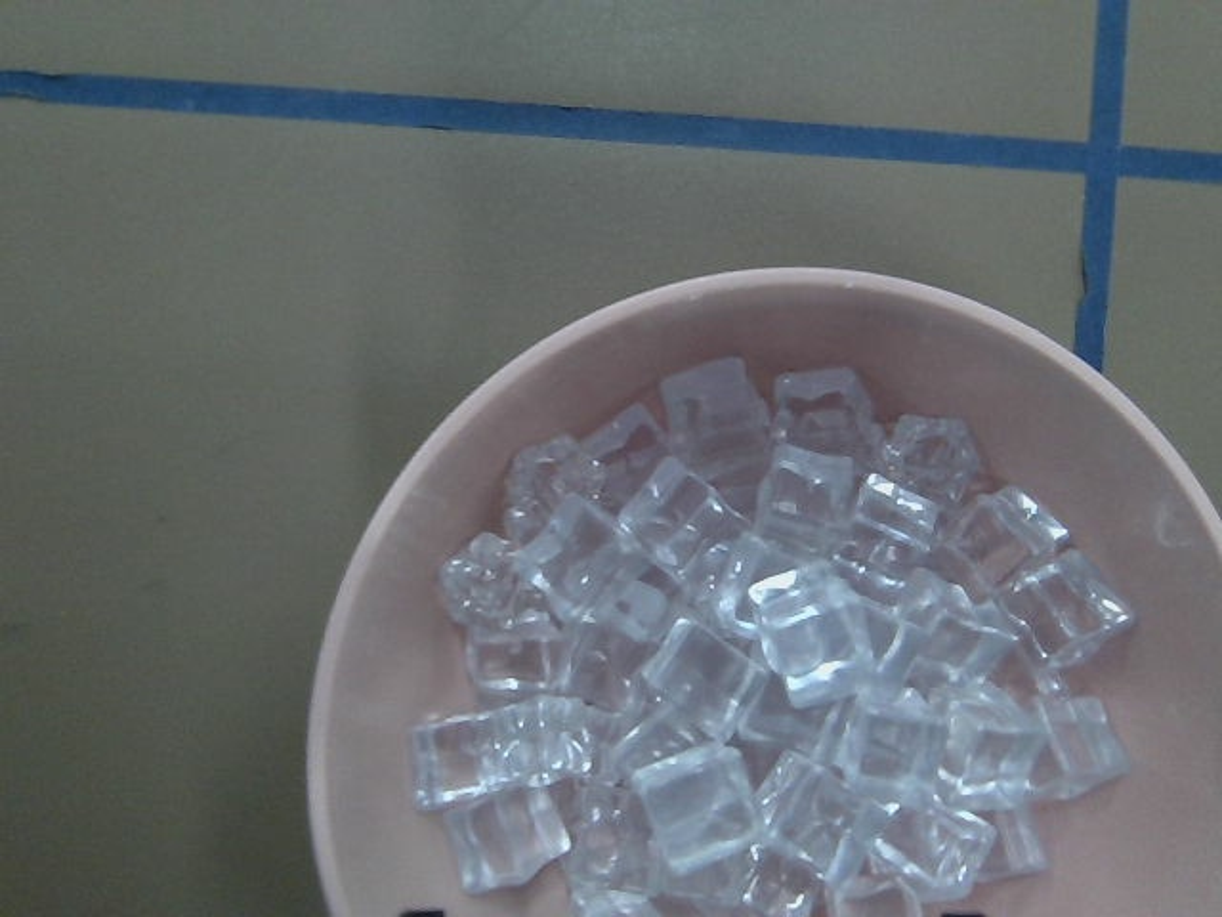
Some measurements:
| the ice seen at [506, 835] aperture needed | 2.7 cm |
